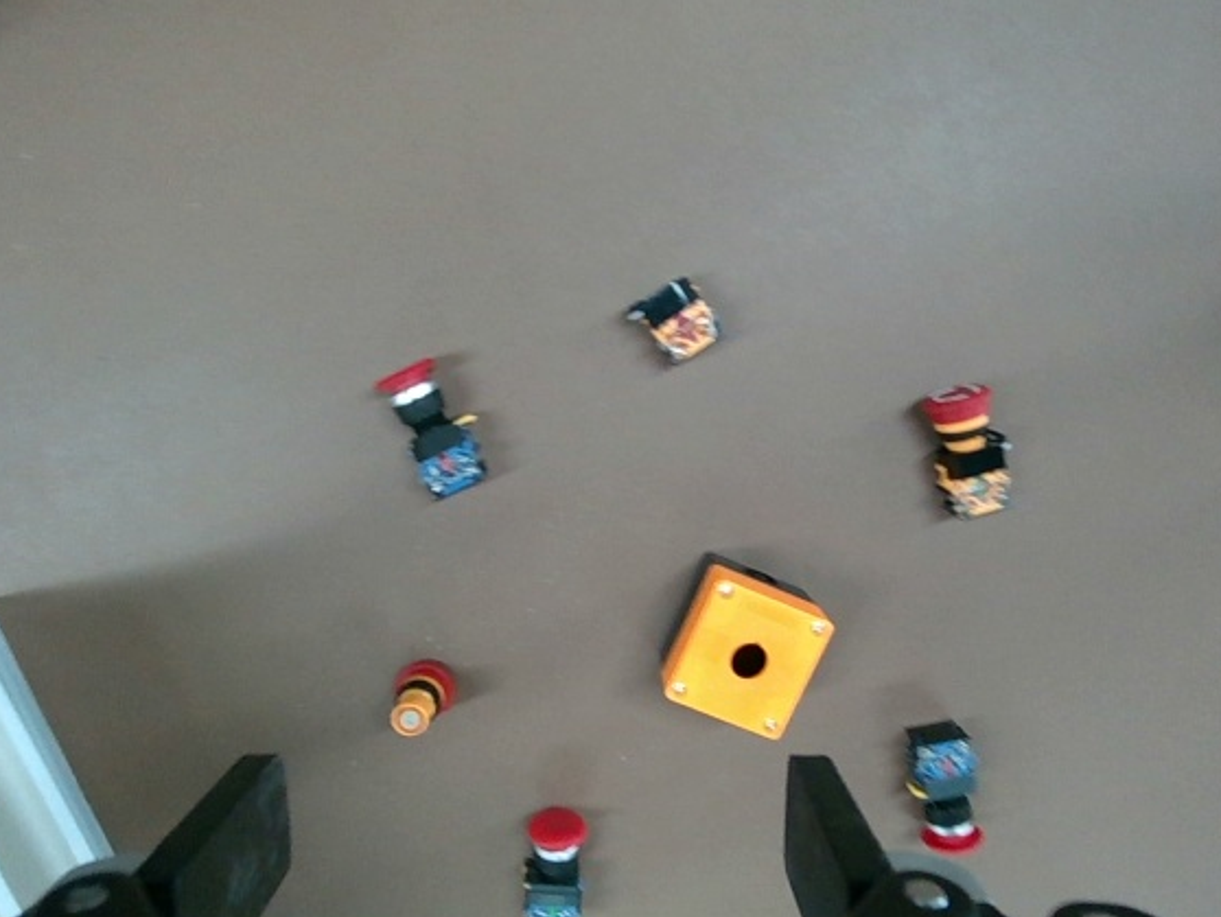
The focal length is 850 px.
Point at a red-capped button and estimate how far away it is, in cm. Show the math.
Pixel: (554, 830)
Opposite edges: (528, 828), (587, 828)
Size in pixels = 587 − 528 = 59 px
Physical size ≈ 3.8 cm
Depth = focal length × physical size / size in pixels = 850 × 3.8 / 59 = 54.7 cm
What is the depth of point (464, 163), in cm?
48.7
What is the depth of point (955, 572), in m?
0.537
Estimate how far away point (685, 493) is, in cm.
52.6
